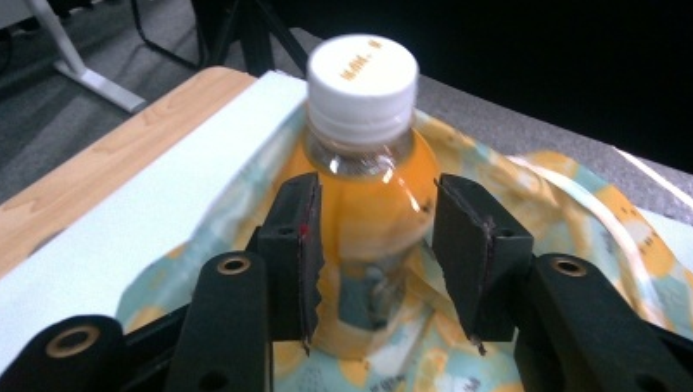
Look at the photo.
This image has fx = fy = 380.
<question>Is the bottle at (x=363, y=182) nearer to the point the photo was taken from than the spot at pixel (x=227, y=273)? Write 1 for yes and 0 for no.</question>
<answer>0</answer>
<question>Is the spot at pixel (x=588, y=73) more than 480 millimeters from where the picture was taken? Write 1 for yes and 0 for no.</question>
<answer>1</answer>
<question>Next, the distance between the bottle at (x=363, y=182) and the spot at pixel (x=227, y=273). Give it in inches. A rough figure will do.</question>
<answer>Approximately 2 inches</answer>
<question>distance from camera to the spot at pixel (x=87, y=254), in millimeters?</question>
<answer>Approximately 251 millimeters</answer>
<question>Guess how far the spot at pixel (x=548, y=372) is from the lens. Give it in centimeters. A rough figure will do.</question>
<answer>Approximately 6 centimeters</answer>
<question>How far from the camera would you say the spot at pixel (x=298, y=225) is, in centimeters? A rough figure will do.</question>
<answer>Approximately 8 centimeters</answer>
